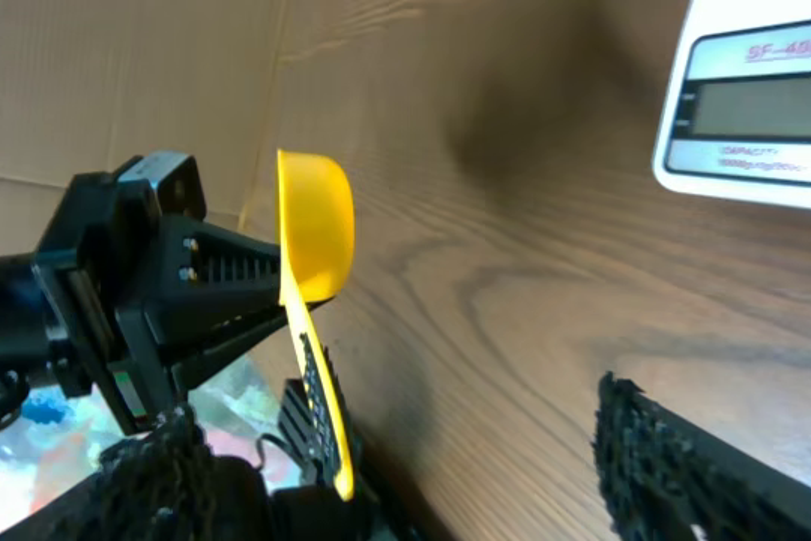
Tell me the along-axis distance from the gripper's tips to the dark display. Tell me briefly.
The dark display: 10.3 cm.
How far do I shift left or right to line up with the scale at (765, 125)? Tell me briefly.
Best guess: 13.9 cm to the right.
How far away along the pointing direction is the scale from the gripper fingertips? Tell me briefly.
About 11.1 cm.
